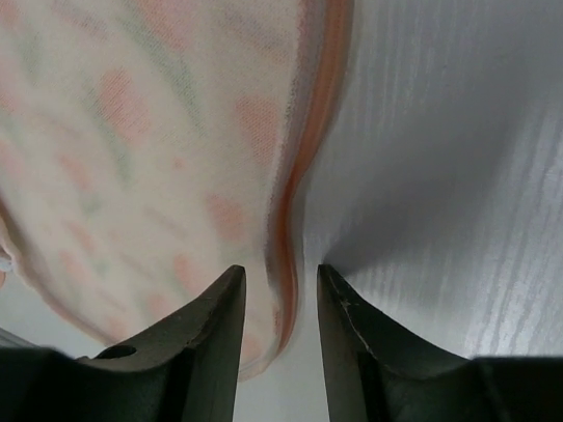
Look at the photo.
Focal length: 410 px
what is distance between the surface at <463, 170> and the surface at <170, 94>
9.0 cm

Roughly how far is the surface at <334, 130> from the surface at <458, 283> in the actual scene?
6.1 cm

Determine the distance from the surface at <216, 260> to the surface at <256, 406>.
12.7 cm

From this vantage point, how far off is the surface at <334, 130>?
11.2 cm

